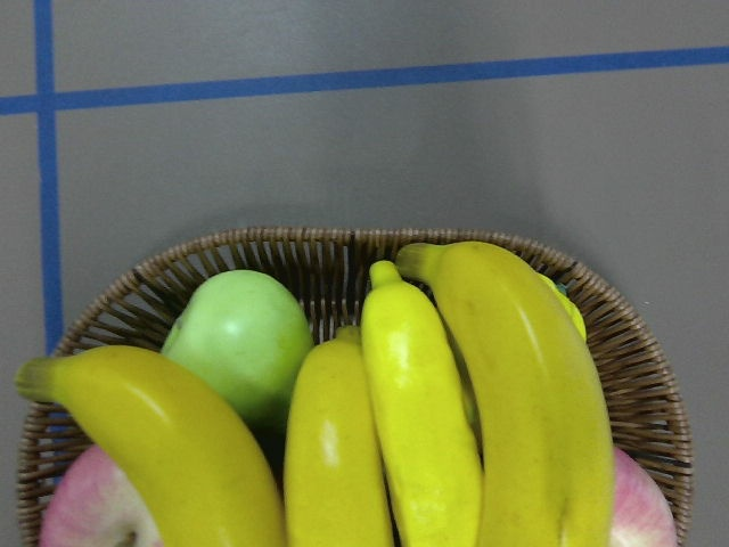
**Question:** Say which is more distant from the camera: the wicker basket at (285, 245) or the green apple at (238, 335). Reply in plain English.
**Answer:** The wicker basket is farther.

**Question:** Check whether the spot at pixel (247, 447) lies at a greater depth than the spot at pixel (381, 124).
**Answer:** No

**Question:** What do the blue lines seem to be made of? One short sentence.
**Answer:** They seem to be made of adhesive tape.

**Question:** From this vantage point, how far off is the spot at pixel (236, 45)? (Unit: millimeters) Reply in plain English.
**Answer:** Looks like 284mm.

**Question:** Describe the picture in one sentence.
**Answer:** A brown woven basket holding yellow bananas, a green apple and pinkish fruit sits on a gray surface marked with blue lines.

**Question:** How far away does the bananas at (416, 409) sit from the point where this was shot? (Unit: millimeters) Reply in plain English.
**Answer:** Roughly 136mm from the viewpoint.

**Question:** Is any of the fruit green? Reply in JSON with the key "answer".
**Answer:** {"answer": "yes"}

